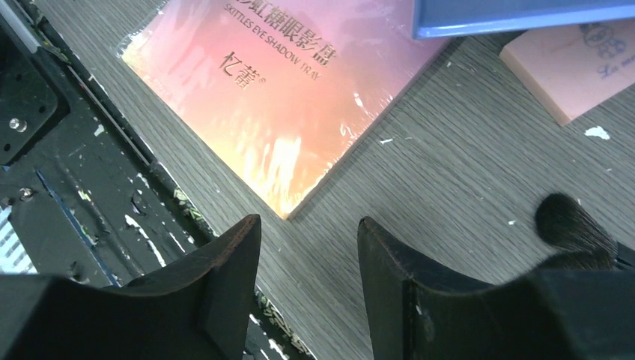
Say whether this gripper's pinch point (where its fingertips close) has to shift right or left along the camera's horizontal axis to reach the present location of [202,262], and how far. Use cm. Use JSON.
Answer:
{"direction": "left", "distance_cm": 2.8}

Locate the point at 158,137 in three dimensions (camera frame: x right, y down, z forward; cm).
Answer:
(-10.9, -3.3, 22.6)

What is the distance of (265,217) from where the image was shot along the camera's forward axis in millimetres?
199

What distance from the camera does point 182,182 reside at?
8.50 inches

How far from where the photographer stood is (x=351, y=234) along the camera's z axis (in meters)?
0.185

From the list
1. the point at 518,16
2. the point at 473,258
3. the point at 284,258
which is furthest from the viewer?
the point at 284,258

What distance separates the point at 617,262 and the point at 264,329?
0.180 metres

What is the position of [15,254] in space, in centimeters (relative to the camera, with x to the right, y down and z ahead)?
(-21.8, 5.2, 23.4)

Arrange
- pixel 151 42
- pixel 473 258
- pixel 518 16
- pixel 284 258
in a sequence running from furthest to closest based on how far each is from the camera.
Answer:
1. pixel 151 42
2. pixel 284 258
3. pixel 473 258
4. pixel 518 16

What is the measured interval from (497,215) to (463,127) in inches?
2.00

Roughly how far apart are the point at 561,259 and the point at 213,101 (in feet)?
0.694

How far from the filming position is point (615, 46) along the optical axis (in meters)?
0.160

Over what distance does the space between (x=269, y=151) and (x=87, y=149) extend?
0.488 ft

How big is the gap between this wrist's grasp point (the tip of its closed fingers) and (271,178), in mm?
52

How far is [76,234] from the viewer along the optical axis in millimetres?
225

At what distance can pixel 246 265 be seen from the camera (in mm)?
116

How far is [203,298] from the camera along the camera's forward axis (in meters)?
0.071

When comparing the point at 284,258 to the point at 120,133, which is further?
the point at 120,133

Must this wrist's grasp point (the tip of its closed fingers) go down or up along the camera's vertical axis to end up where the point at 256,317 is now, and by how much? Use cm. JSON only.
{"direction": "down", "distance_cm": 6.1}

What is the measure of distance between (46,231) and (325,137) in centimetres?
21.2

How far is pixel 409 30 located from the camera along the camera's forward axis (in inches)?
7.25

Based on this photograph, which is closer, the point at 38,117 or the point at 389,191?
the point at 389,191

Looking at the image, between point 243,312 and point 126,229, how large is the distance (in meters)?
0.150

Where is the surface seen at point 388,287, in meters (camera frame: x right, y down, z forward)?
(0.020, 0.028, 0.088)

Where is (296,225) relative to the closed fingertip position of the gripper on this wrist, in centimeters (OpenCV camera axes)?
(-0.7, 0.7, 4.4)

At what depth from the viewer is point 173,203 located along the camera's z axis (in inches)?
8.52
